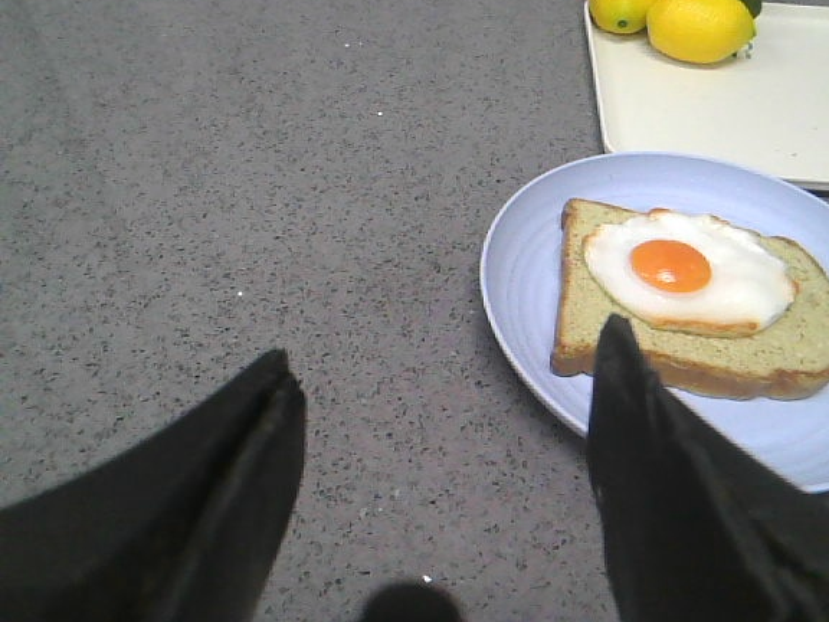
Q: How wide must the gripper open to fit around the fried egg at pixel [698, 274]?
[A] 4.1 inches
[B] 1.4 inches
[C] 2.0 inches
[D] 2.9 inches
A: A
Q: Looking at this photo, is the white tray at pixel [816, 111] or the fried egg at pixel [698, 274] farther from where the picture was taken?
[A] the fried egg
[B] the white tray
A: B
